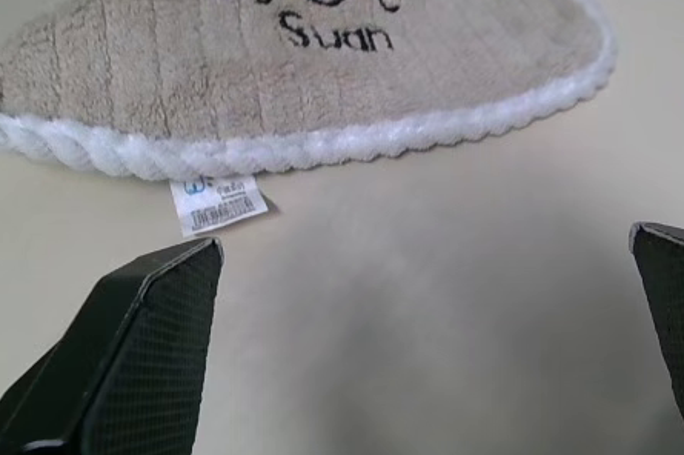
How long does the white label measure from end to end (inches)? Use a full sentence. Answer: Measured end to end, the white label is approximately 0.9 inches.
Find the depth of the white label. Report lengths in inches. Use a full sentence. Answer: From the lens, the white label is about 6.6 inches away.
